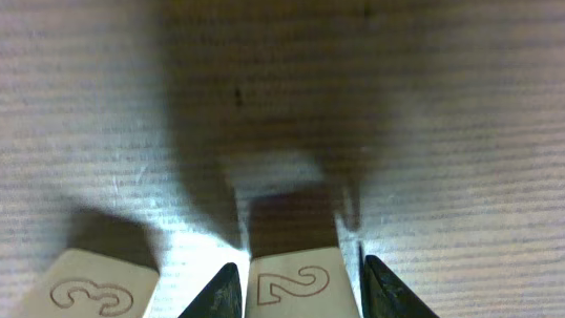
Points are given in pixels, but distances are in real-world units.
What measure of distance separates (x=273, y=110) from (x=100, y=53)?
0.148 ft

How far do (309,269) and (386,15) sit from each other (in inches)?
2.81

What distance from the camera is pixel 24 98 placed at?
8.9 centimetres

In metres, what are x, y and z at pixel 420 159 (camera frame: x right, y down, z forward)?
(0.040, 0.000, 0.098)

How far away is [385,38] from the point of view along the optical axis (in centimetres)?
8.6

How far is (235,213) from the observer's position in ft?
0.34

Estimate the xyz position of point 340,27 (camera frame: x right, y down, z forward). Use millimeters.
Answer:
(15, -33, 85)

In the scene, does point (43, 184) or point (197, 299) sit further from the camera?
point (43, 184)

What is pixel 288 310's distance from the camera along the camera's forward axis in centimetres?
8.5

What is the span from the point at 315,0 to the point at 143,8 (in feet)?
0.14

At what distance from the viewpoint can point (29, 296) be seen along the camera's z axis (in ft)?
0.28

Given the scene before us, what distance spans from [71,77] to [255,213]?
0.198ft

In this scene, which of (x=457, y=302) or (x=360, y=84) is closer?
(x=360, y=84)

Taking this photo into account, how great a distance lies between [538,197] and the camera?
10.3 cm

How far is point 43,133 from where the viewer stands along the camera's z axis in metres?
0.09

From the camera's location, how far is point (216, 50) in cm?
8.6

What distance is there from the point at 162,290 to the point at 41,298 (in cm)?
3.4

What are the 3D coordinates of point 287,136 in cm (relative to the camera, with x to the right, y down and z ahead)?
(0.1, -0.6, 9.5)

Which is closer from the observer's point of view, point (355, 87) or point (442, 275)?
point (355, 87)

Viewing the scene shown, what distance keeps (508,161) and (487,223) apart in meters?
0.02

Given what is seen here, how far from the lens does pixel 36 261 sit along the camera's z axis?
10.6 centimetres
